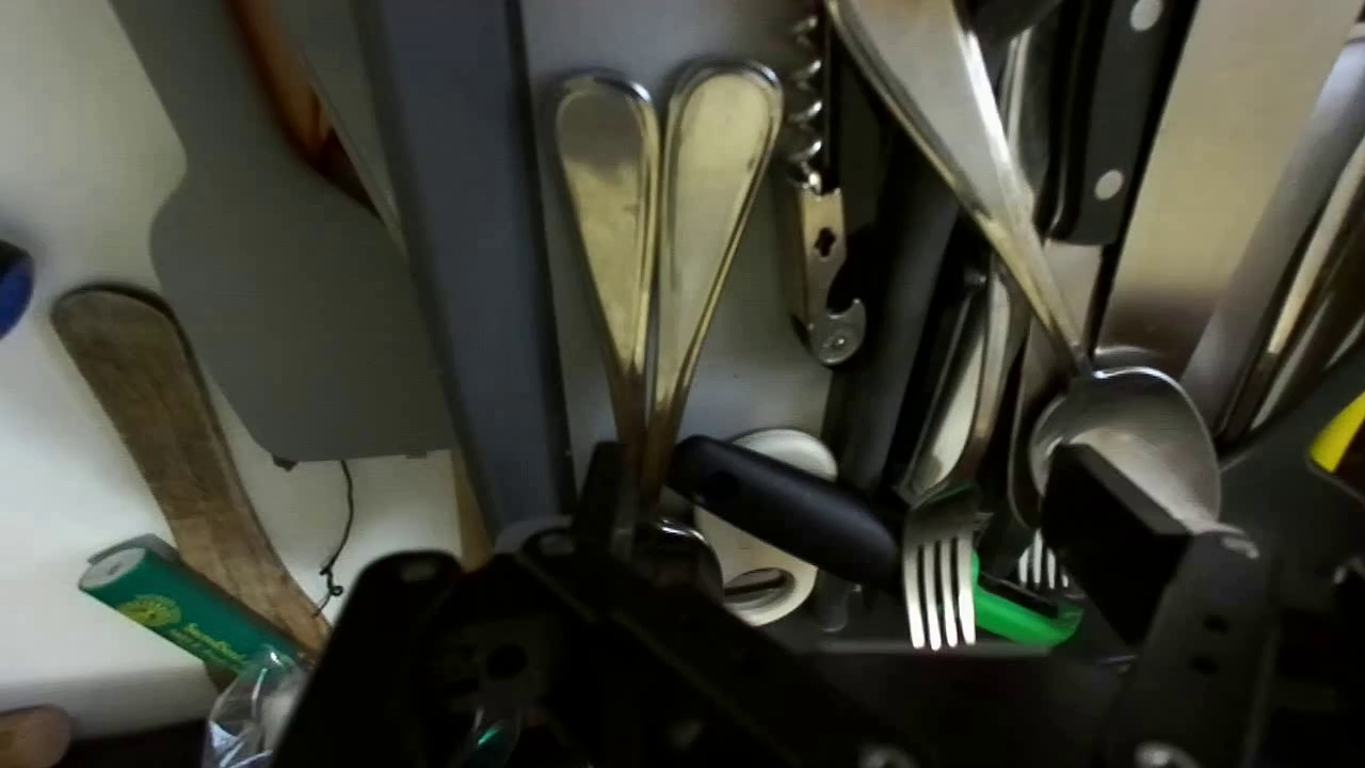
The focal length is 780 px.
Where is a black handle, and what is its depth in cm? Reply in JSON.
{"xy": [790, 511], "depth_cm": 23.4}
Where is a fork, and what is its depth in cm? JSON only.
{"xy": [938, 593], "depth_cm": 25.5}
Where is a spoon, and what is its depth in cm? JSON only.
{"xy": [1140, 416], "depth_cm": 22.9}
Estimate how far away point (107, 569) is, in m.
0.243
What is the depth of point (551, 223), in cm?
18.9
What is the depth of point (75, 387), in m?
0.209
